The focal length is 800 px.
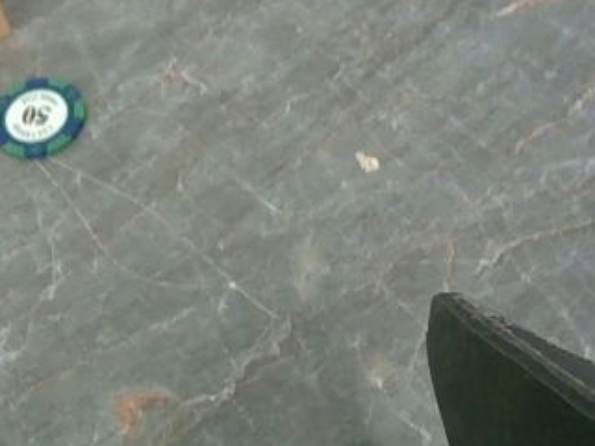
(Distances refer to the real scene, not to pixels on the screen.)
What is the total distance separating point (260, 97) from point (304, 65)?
24mm

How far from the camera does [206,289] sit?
28.3 centimetres

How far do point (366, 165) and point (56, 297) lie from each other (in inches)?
4.92

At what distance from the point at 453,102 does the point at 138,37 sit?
0.443 ft

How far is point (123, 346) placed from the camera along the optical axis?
27.2 centimetres

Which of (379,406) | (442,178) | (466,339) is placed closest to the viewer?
(466,339)

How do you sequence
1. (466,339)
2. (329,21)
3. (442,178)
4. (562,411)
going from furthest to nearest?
1. (329,21)
2. (442,178)
3. (466,339)
4. (562,411)

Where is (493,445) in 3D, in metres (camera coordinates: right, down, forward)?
(0.028, 0.032, 0.121)

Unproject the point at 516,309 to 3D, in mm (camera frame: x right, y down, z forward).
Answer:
(72, 29, 279)

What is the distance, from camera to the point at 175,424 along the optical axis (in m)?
0.26

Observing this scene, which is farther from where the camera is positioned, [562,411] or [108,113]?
[108,113]

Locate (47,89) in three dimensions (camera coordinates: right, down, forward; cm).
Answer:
(-10.5, -5.6, 32.4)

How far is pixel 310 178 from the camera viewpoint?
1.001ft

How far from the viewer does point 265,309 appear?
279 mm

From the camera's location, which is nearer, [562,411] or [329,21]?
[562,411]

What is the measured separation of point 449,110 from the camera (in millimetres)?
320

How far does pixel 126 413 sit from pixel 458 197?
14.1cm

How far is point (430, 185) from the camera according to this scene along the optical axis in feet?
0.99

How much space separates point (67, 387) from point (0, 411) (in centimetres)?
2.4

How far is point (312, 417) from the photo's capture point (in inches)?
10.26

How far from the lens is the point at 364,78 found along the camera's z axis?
32.8 centimetres

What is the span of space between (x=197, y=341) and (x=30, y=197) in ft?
0.30
